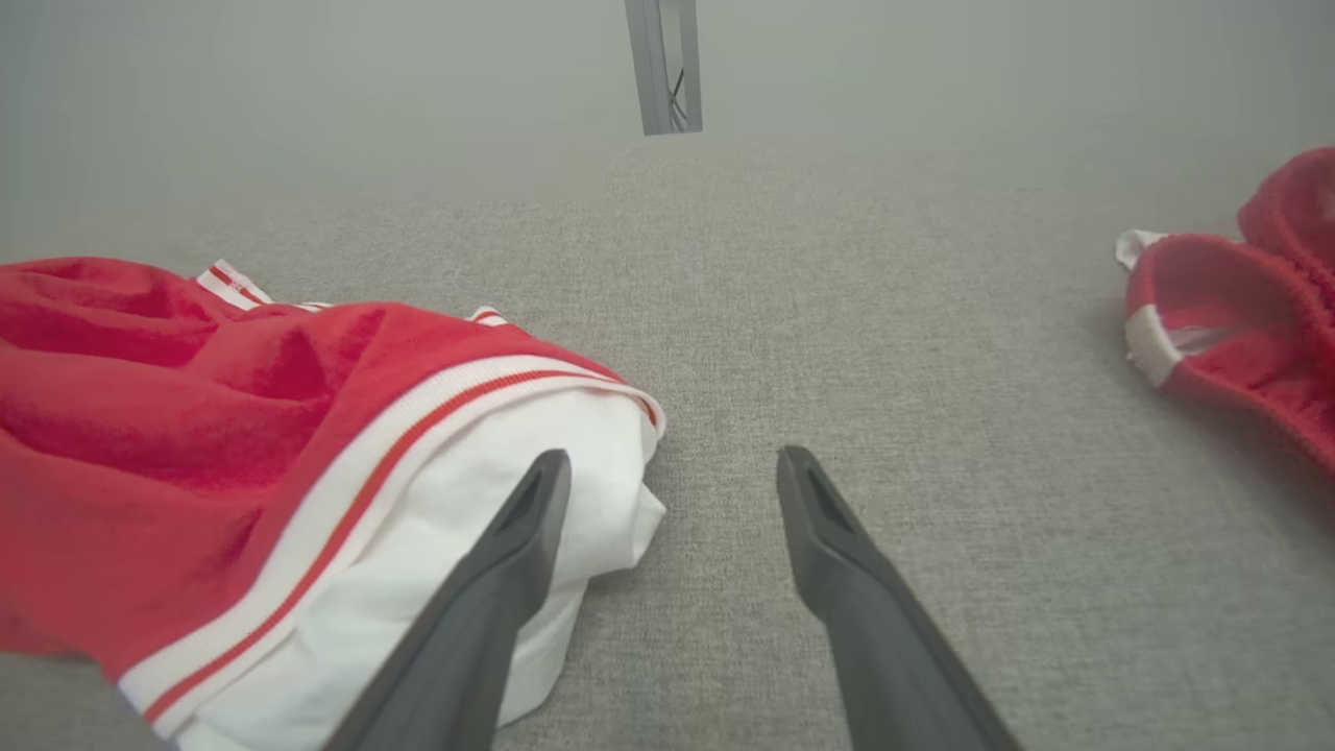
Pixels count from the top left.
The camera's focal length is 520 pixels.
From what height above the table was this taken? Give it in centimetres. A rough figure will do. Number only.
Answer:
13
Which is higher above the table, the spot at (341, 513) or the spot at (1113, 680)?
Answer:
spot at (341, 513)
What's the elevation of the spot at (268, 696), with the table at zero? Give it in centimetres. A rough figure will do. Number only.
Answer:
3
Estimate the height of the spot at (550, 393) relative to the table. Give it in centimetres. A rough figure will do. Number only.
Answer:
5
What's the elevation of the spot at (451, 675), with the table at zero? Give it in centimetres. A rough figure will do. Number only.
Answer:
7
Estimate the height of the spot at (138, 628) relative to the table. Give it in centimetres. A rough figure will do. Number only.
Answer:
3
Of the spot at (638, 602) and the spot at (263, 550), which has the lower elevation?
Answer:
spot at (638, 602)
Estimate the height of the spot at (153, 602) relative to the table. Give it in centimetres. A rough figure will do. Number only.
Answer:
3
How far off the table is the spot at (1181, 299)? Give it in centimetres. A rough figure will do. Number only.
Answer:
2
